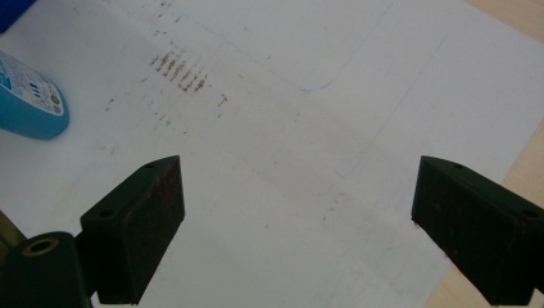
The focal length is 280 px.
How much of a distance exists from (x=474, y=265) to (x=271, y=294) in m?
0.215

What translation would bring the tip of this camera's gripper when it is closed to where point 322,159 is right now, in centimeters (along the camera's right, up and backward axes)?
(4.3, 0.1, -16.6)

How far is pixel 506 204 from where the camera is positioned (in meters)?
0.064

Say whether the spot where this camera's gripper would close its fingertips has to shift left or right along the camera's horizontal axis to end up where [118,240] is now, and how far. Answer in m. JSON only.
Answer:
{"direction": "left", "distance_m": 0.043}

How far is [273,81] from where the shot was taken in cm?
30.0

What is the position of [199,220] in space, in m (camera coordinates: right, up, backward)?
(-0.070, -0.065, -0.274)

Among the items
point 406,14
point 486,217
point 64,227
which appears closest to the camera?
point 486,217

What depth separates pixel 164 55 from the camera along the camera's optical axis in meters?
0.314

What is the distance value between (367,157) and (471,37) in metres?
0.174

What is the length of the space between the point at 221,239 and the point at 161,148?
11.4 centimetres

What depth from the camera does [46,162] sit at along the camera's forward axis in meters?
0.298

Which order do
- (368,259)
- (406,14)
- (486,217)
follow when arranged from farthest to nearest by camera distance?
(406,14)
(368,259)
(486,217)

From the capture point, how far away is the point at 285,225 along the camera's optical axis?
0.877ft

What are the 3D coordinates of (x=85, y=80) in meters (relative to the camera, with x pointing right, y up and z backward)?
(-0.210, 0.084, -0.313)

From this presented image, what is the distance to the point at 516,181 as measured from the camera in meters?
0.259

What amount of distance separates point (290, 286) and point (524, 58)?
328mm

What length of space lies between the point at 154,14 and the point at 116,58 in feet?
0.224

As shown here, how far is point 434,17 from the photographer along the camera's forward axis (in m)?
0.303

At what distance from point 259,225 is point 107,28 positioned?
0.946 feet

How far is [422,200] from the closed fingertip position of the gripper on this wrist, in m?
0.047

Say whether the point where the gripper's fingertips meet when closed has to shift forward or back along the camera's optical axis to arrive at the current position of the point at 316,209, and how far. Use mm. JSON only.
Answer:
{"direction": "forward", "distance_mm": 156}

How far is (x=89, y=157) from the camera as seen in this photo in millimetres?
296

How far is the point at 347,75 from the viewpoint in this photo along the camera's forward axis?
0.971ft

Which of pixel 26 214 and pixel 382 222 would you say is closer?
pixel 382 222

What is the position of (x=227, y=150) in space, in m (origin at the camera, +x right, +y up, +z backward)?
(-0.044, 0.004, -0.287)

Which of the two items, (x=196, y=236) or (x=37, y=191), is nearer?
(x=196, y=236)
